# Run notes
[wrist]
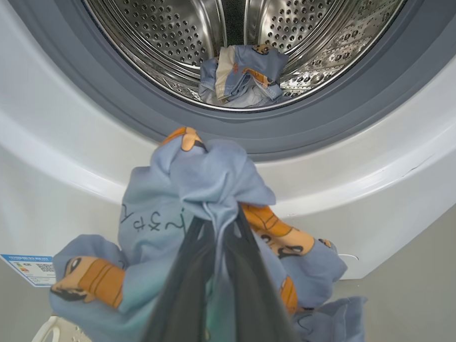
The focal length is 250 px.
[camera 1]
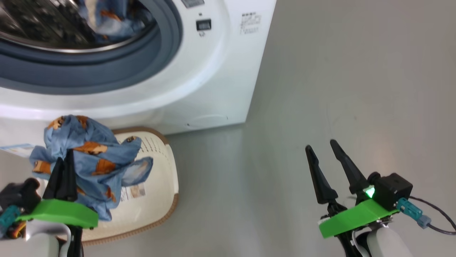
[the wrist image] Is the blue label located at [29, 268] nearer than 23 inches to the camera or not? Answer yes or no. yes
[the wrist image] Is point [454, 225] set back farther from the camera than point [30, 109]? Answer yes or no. yes
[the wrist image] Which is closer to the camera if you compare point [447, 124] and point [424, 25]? point [424, 25]
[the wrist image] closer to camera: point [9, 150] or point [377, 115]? point [9, 150]
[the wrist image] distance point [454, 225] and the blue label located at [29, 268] 34.8 inches
